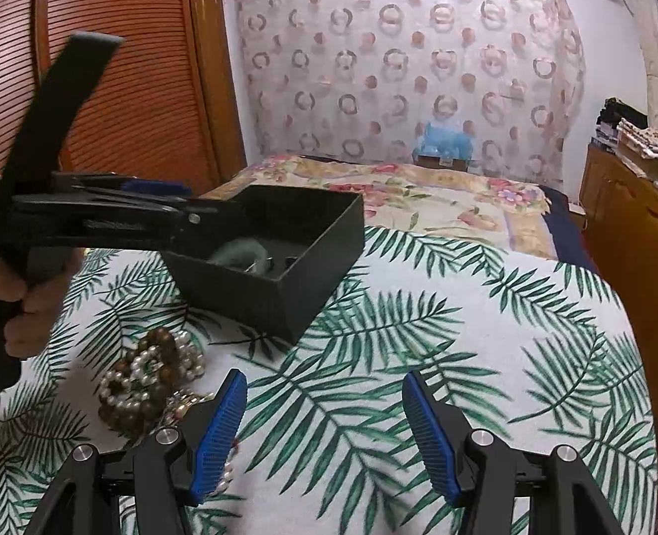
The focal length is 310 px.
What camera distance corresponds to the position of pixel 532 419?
137 millimetres

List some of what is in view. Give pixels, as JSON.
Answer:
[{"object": "palm-leaf cloth", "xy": [426, 363]}]

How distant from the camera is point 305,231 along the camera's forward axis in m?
0.304

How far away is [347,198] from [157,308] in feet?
0.663

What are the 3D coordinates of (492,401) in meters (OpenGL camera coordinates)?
(0.099, -0.078, -0.153)

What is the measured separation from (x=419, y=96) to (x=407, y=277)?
6.254 ft

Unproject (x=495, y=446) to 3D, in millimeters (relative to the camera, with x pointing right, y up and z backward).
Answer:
(46, -47, -64)

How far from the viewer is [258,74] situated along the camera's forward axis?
1944mm

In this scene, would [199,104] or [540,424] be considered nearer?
[540,424]

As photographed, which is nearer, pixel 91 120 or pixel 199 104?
pixel 91 120

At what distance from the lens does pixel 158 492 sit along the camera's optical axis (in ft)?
0.155

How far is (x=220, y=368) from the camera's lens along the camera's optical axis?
0.195 m

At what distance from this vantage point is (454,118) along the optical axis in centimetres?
170.2

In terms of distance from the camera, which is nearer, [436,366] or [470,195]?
[436,366]

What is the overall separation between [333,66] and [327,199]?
6.467 ft

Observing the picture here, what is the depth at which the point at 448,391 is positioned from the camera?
0.164 m

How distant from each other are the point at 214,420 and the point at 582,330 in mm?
259

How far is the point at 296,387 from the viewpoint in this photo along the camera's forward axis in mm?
179
